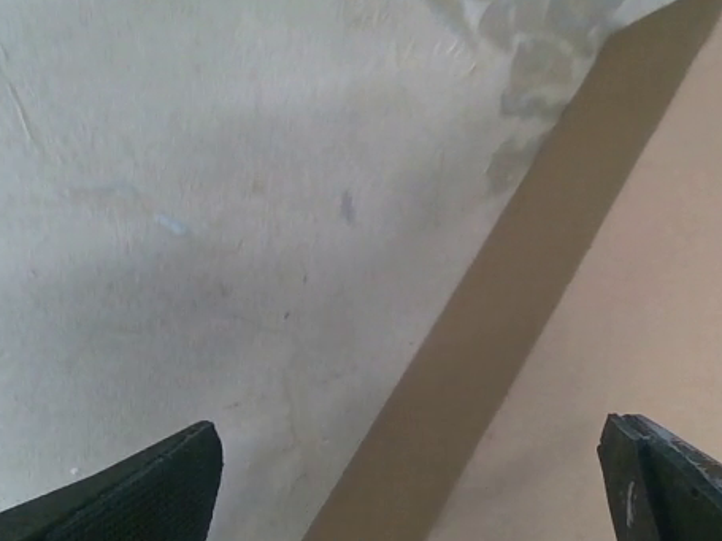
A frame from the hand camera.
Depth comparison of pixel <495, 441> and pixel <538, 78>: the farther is pixel <538, 78>.
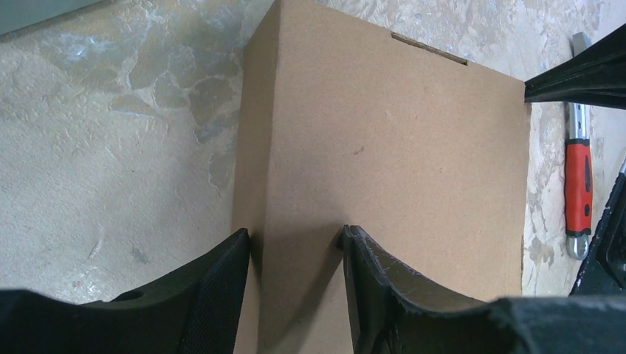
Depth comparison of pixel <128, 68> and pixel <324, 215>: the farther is pixel <128, 68>.
